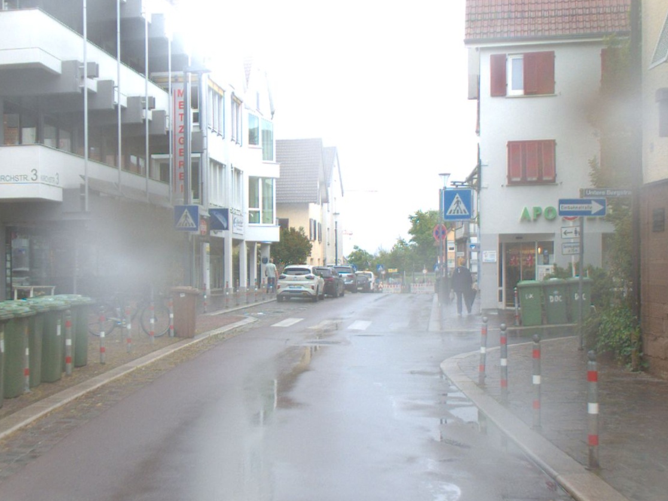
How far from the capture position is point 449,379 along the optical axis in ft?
46.9

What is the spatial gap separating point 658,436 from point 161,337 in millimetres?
13358

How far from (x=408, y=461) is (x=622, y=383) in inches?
230

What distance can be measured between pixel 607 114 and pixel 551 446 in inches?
755

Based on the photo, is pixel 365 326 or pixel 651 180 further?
pixel 365 326

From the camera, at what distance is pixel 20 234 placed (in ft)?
100

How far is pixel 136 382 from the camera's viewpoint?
1330 cm

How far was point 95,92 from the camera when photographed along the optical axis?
30183mm

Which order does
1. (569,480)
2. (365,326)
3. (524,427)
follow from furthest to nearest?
(365,326) → (524,427) → (569,480)

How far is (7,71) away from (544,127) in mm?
16261

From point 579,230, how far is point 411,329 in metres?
5.71

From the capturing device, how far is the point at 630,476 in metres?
7.45

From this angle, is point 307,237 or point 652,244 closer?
point 652,244

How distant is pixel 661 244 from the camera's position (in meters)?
14.0

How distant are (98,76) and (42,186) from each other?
4.75 m

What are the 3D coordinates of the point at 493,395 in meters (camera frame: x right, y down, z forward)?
(2.02, 1.76, 12.49)

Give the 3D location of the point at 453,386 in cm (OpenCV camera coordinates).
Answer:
(164, 179, 1344)

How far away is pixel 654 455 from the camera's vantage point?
27.1ft

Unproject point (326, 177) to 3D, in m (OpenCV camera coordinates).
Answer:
(-0.69, -5.66, 79.65)

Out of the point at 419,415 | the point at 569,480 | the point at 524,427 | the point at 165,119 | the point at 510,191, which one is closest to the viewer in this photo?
the point at 569,480

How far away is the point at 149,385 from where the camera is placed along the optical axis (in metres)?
12.9

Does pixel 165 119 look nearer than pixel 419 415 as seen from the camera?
No

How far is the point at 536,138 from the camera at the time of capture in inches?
1200
